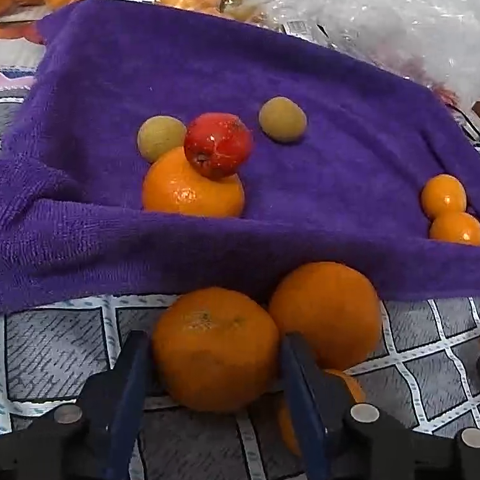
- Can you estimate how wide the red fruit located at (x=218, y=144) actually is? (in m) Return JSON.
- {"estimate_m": 0.023}
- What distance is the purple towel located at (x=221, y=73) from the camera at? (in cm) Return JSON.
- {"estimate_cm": 25.6}
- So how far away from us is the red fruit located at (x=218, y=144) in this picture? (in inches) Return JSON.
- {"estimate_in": 4.9}
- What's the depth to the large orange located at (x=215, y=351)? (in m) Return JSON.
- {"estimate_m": 0.107}
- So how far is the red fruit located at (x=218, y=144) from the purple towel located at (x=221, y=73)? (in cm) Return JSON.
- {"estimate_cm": 15.8}
